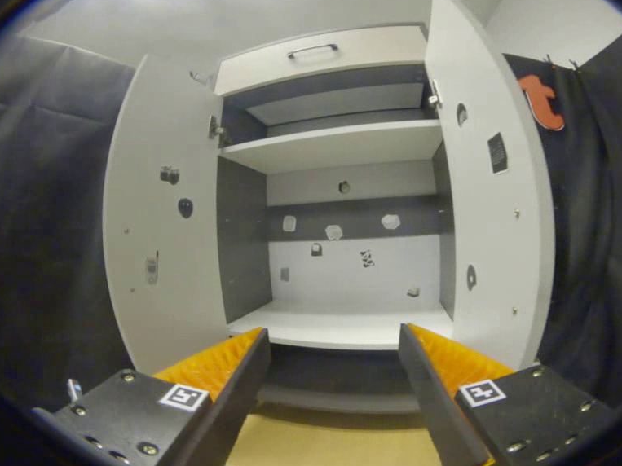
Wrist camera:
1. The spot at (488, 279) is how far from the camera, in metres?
0.248 m
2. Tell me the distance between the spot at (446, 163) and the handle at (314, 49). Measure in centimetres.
41.0 cm
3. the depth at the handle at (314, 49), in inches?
17.8 in
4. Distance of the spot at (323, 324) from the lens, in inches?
22.7 in
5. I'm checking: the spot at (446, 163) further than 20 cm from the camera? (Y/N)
Y
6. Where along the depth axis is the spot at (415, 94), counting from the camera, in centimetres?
53.2 cm
